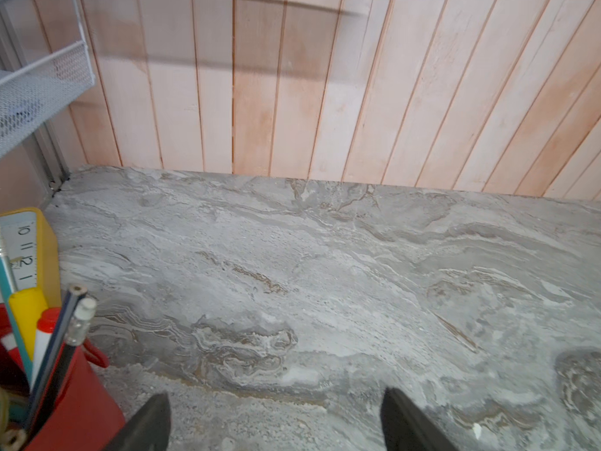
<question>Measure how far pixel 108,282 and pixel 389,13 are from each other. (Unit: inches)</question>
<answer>18.6 inches</answer>
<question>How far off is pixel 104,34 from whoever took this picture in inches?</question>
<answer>14.6 inches</answer>
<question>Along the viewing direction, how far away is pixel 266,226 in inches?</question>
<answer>16.2 inches</answer>
